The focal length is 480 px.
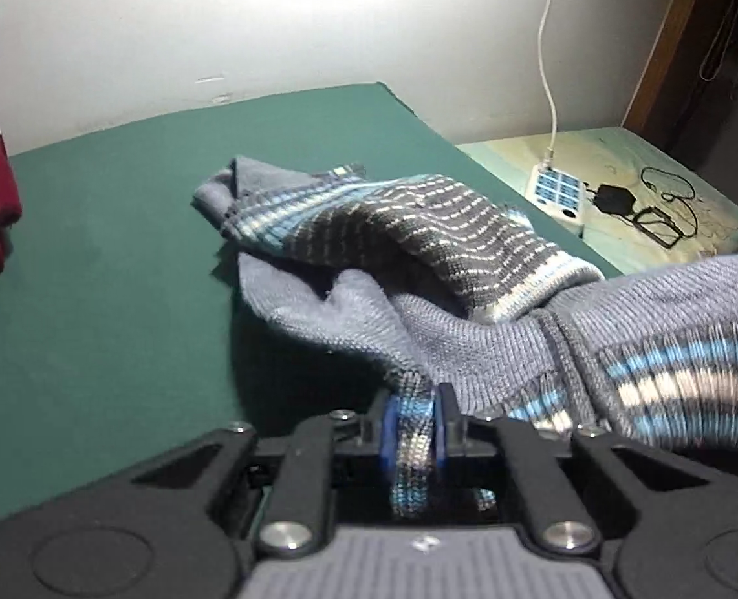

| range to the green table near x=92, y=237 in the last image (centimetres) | 33.8 |
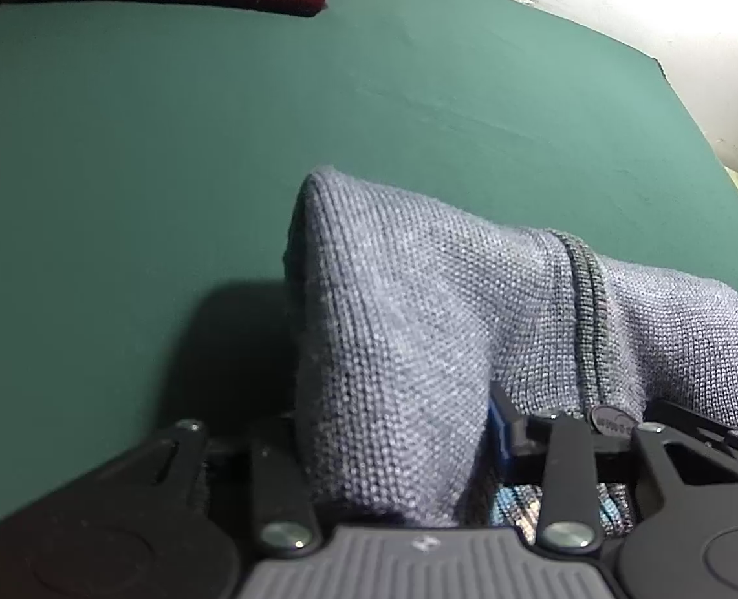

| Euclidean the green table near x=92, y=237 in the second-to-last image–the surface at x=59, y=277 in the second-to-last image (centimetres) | 5.0 |
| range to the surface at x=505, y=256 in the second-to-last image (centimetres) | 21.4 |
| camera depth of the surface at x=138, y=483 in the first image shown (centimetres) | 7.5 |
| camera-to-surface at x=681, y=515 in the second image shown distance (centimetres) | 5.6 |
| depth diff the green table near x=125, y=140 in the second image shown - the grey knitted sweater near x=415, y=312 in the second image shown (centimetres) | 11.4 |
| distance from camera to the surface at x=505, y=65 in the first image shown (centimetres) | 78.5 |
